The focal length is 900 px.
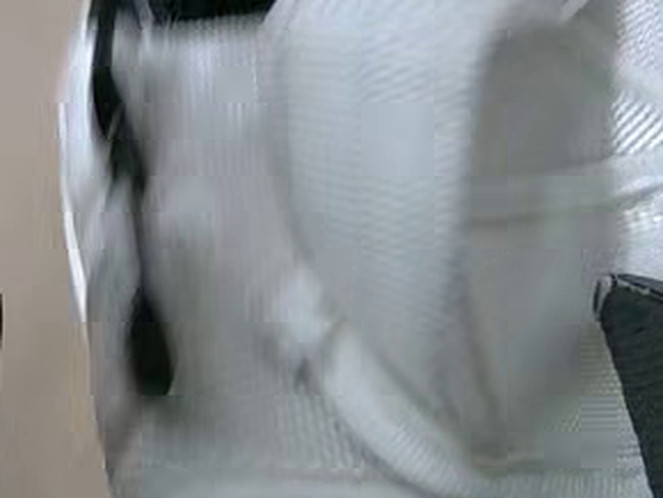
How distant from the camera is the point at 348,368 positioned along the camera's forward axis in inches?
4.22

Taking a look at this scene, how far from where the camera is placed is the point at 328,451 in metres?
0.108

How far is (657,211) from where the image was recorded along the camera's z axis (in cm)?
12.8

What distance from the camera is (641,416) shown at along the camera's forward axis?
10.1cm

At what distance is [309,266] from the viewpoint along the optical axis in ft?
0.354

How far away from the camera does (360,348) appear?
0.107 metres

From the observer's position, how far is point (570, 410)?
0.111 metres
